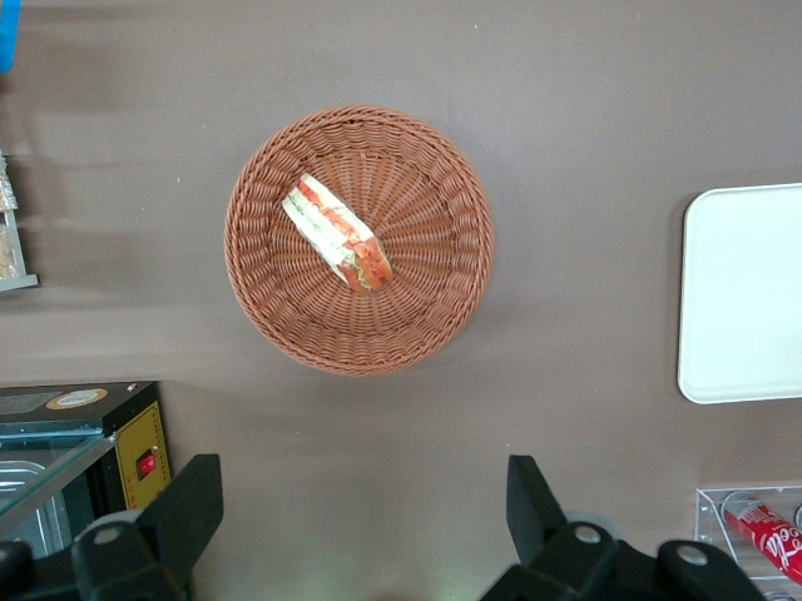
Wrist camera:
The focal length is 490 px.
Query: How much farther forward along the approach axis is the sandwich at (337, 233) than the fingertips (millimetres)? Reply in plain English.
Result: Along where the gripper points, the separation between its tips and the sandwich at (337, 233) is 319 mm.
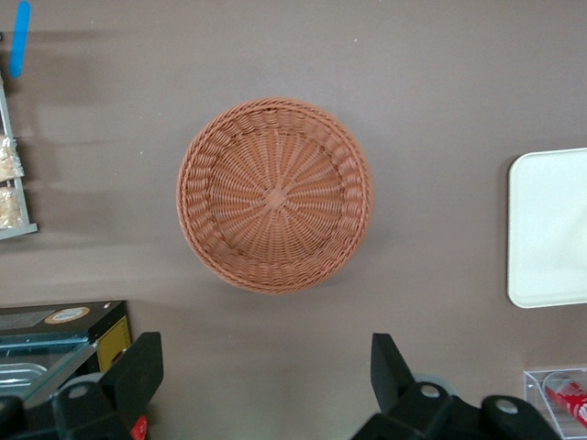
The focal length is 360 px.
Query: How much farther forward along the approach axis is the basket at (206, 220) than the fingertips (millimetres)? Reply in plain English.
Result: Along where the gripper points, the separation between its tips and the basket at (206, 220) is 411 mm.
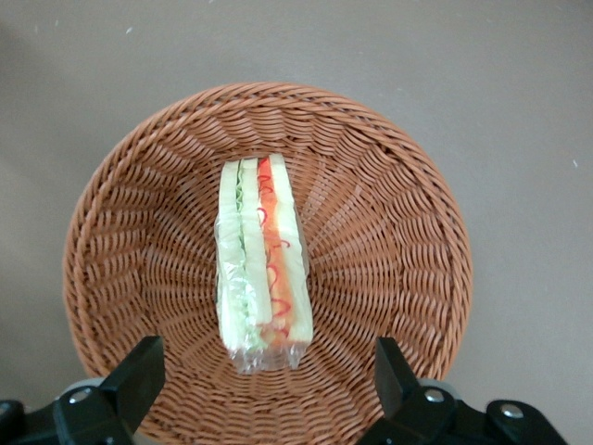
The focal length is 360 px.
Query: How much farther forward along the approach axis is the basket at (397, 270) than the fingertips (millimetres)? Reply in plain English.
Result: Along where the gripper points, the separation between its tips and the basket at (397, 270) is 138 mm.
